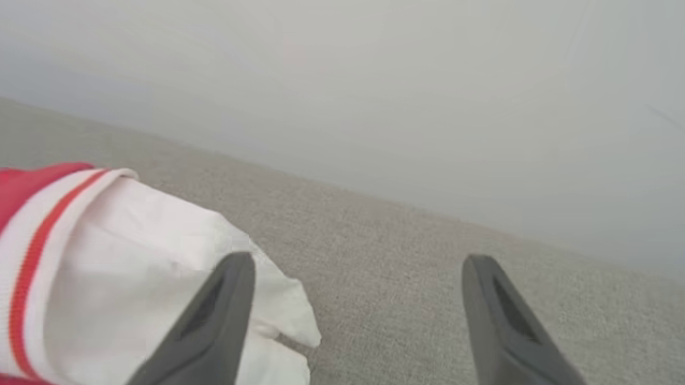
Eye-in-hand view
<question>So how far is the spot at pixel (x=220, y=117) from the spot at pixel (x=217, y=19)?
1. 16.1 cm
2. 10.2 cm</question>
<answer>2.</answer>
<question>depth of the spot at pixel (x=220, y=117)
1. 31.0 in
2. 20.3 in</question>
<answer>2.</answer>
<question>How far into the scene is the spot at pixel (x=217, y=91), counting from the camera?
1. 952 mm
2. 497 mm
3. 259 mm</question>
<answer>2.</answer>
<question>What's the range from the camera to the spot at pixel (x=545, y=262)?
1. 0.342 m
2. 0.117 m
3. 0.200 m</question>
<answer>1.</answer>
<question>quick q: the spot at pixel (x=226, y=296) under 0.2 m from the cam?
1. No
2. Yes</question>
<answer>2.</answer>
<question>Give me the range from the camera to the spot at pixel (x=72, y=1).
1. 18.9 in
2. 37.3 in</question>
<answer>1.</answer>
